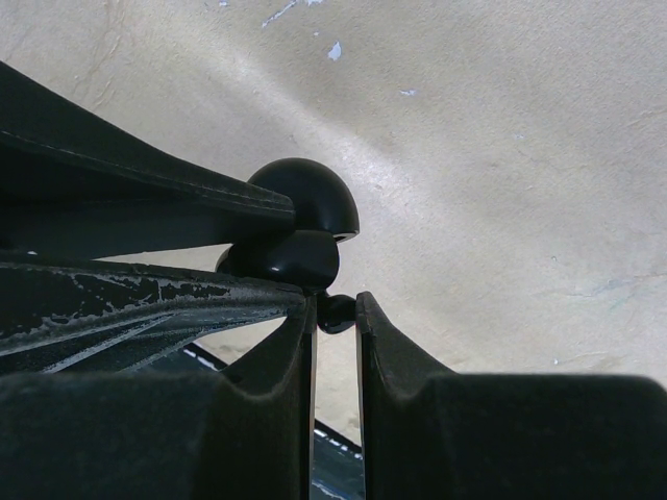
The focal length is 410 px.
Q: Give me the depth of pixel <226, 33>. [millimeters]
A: about 185 millimeters
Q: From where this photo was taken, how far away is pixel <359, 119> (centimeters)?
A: about 19.6 centimeters
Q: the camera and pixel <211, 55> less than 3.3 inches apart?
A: no
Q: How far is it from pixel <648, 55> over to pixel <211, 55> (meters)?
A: about 0.187 meters
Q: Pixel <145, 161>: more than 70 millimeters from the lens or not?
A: yes
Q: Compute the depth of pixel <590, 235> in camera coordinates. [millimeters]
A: about 207 millimeters
